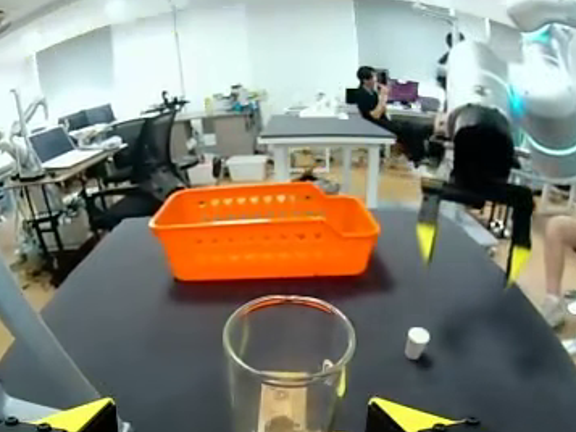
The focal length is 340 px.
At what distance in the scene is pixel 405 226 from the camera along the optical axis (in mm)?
605

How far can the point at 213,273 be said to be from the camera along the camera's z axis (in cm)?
44.0

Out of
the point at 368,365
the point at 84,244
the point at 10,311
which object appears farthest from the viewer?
the point at 84,244

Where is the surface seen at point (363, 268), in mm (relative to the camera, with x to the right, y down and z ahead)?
(102, 67, 445)

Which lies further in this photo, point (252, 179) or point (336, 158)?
point (336, 158)

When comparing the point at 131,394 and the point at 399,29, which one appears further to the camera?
the point at 399,29

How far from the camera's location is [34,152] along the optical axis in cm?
167.0

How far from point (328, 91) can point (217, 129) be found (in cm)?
207.9

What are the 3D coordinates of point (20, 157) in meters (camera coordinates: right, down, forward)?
(-1.995, -0.563, 2.018)

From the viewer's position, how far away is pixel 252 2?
4.425 metres

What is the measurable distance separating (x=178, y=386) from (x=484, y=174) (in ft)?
1.247

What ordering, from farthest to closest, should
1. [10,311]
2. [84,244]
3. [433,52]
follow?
[433,52] > [84,244] > [10,311]

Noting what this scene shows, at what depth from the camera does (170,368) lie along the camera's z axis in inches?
11.61

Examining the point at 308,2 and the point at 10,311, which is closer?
the point at 10,311

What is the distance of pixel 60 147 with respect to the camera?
6.192 ft

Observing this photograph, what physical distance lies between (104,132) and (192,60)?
1.716 metres

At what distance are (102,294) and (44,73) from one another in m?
6.401

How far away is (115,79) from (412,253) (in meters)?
5.706

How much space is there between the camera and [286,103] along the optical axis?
4.988 m

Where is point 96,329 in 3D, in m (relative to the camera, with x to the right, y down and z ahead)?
(-0.227, 0.130, 0.344)

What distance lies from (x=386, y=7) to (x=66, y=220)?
5.222m

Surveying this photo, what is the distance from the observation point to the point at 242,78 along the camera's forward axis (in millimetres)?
4835

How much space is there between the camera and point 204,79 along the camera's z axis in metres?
4.833
